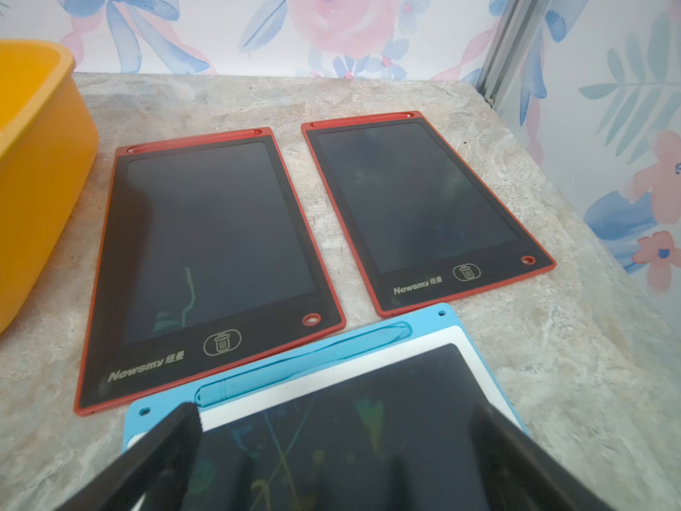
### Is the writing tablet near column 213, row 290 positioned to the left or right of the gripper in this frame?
Left.

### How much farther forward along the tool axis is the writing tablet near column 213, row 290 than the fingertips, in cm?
Roughly 9.3 centimetres.

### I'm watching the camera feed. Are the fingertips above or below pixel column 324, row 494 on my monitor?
Above.

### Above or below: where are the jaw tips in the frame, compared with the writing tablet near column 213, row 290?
Below.

